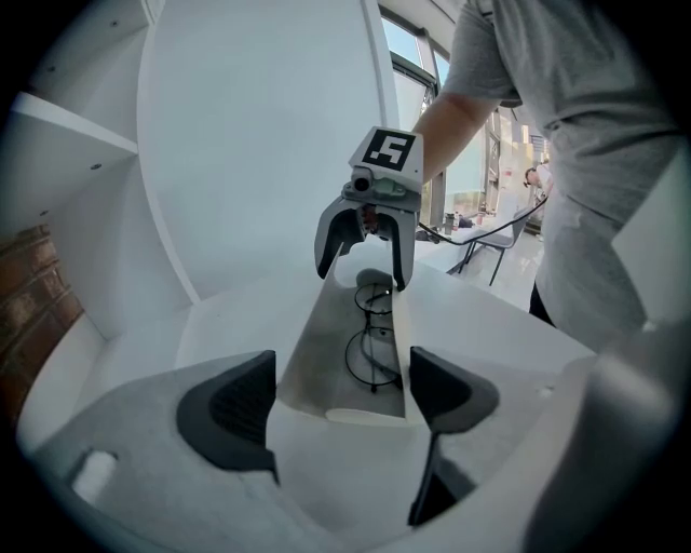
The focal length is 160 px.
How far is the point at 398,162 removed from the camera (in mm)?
160

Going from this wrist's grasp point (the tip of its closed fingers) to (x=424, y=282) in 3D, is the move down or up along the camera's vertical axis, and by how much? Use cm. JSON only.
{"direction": "up", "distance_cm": 4.2}

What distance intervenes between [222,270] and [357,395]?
584 mm

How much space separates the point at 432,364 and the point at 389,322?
0.10 metres

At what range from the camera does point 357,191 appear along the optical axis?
19.2 centimetres

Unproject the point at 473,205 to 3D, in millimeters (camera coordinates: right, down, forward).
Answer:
(1760, -954, 1810)

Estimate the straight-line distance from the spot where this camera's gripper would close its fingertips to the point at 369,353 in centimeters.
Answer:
3.1

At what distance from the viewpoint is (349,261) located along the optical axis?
318 mm

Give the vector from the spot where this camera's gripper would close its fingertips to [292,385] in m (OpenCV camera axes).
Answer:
(-0.052, 0.036, 0.004)

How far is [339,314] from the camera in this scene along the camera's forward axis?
0.584ft

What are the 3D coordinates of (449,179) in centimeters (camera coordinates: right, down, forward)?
(103.1, -94.6, 132.3)

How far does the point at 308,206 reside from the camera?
564mm

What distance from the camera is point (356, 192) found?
0.19 m

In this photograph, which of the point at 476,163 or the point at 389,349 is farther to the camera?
the point at 476,163

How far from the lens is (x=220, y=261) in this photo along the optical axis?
0.47 m

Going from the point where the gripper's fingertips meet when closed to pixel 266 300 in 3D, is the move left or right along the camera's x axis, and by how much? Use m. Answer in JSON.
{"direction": "left", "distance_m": 0.124}

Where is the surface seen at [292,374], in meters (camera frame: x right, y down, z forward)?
(-0.045, 0.083, 0.119)

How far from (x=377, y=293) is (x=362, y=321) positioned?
4.8cm

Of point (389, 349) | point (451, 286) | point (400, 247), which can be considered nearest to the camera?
point (389, 349)

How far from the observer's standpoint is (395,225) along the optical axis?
0.613 ft

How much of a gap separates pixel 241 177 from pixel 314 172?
0.25 metres

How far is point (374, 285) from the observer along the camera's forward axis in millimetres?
211

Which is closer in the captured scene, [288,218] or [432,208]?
[288,218]

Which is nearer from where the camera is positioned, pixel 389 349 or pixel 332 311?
pixel 389 349

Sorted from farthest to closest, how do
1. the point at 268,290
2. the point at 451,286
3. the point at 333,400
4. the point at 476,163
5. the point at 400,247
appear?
the point at 476,163 > the point at 268,290 > the point at 451,286 > the point at 400,247 > the point at 333,400

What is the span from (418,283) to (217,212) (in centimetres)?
57.4

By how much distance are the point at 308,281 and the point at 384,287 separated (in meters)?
0.13
